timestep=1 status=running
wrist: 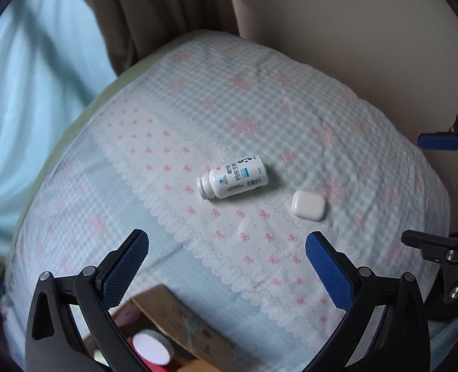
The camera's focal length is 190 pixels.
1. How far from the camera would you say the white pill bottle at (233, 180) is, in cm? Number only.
27.0
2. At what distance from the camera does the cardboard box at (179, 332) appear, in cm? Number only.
18.0
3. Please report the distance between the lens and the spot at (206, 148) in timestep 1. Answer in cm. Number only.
33.0
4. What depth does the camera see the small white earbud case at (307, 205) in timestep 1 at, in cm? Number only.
27.3
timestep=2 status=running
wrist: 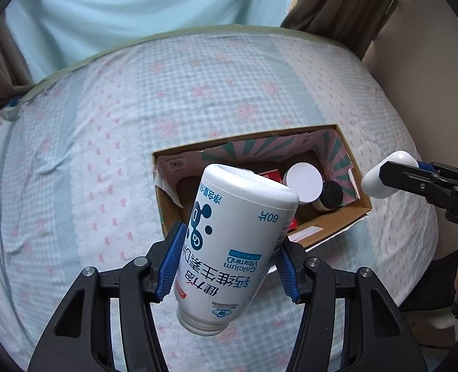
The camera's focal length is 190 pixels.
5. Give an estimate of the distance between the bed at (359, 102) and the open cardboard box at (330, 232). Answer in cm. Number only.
48.5
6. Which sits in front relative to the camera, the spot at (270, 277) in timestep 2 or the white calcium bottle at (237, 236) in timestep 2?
white calcium bottle at (237, 236) in timestep 2
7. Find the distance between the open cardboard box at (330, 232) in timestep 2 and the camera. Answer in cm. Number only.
22.4
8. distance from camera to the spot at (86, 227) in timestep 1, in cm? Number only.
30.6
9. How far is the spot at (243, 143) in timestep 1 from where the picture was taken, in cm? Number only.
32.6
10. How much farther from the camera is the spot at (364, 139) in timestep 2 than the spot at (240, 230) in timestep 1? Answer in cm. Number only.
11.8
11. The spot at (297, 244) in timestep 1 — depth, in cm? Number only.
27.5
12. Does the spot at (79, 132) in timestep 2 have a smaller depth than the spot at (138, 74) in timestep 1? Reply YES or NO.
YES
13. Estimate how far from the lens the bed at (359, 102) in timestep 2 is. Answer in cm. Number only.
44.4
